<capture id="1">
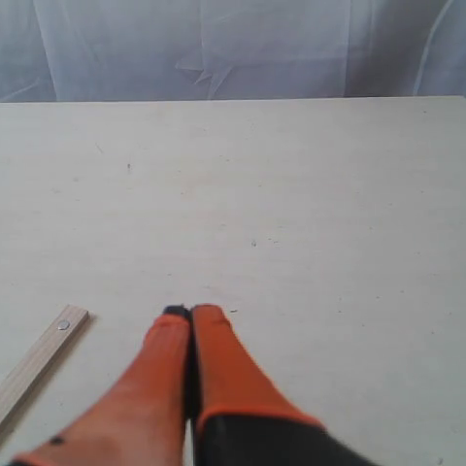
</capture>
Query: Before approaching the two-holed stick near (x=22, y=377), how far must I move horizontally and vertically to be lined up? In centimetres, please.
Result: 11 centimeters to the left and 13 centimeters down, roughly.
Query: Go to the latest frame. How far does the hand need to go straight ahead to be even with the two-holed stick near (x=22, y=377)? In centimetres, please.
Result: Looks like 15 centimeters.
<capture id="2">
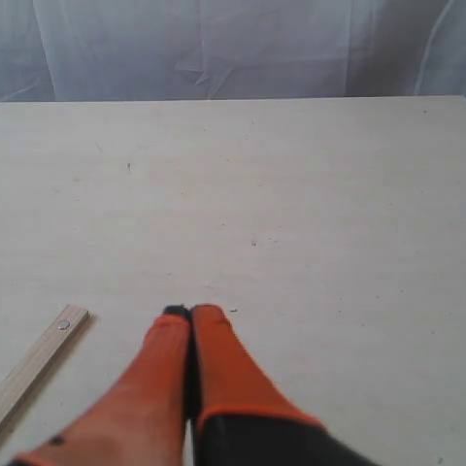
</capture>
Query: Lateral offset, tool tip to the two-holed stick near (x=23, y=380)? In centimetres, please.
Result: It comes to 11 centimeters to the left.
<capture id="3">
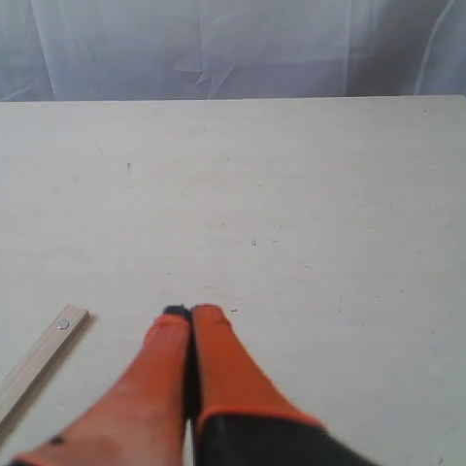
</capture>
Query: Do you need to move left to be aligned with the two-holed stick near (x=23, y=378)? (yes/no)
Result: yes
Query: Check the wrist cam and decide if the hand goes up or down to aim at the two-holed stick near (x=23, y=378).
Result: Down, in the image.
